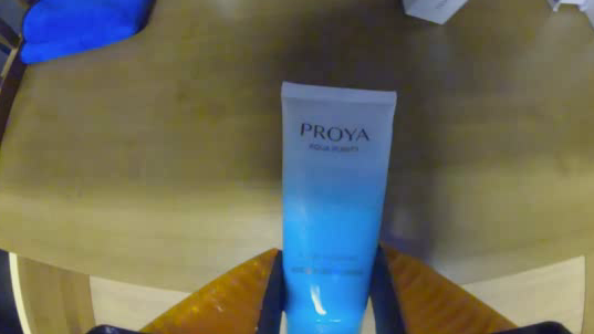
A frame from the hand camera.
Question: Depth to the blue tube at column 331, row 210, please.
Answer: 0.115 meters

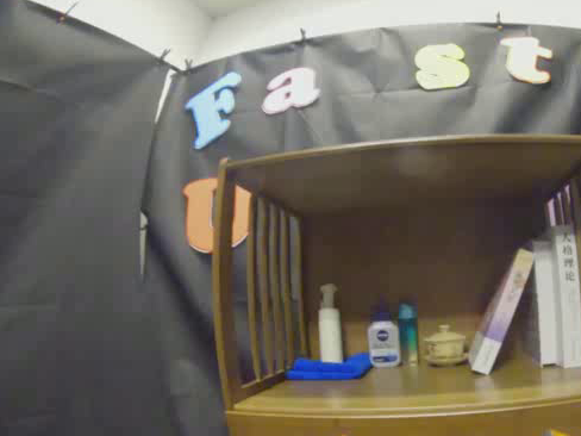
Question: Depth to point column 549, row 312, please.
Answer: 0.493 meters

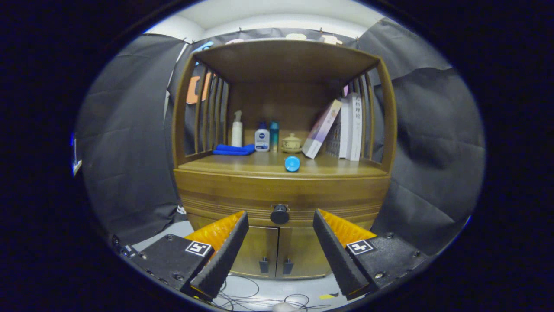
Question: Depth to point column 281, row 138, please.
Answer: 0.600 meters

